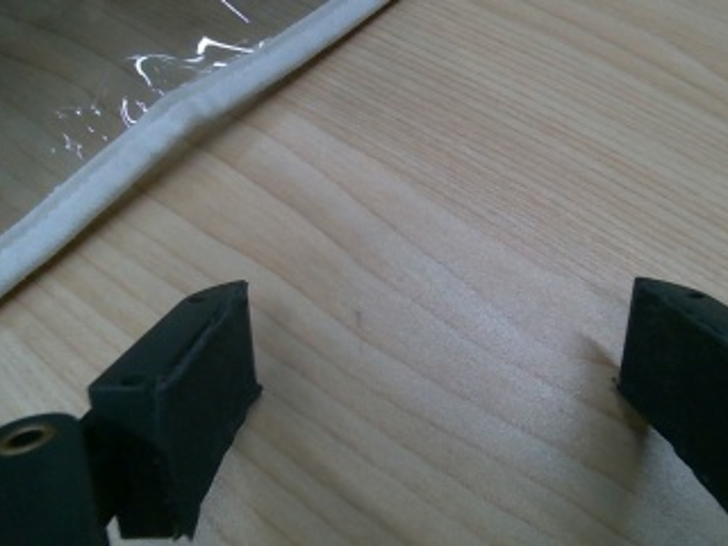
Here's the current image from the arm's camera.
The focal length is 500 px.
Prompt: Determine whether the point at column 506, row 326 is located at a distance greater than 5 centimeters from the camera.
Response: yes

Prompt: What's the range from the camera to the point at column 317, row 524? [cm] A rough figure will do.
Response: 10 centimeters

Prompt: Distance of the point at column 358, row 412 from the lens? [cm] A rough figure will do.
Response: 11 centimeters

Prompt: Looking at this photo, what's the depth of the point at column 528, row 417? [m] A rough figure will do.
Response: 0.11 meters

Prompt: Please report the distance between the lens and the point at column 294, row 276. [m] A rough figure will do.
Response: 0.13 meters

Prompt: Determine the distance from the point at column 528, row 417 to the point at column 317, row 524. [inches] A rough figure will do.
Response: 2 inches

